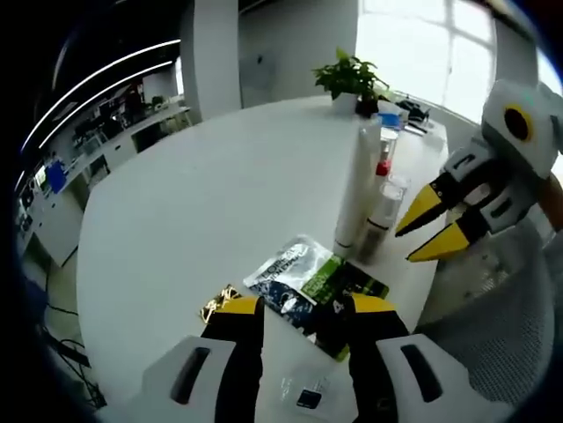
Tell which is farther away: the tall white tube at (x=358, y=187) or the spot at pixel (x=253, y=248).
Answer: the spot at pixel (x=253, y=248)
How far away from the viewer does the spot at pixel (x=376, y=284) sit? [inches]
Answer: 8.8 inches
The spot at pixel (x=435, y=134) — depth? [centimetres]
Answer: 83.3 centimetres
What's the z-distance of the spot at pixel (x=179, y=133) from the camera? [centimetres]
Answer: 76.2 centimetres
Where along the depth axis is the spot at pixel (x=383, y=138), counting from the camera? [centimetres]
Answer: 17.8 centimetres
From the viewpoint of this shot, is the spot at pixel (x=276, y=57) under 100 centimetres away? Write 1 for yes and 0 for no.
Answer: 0
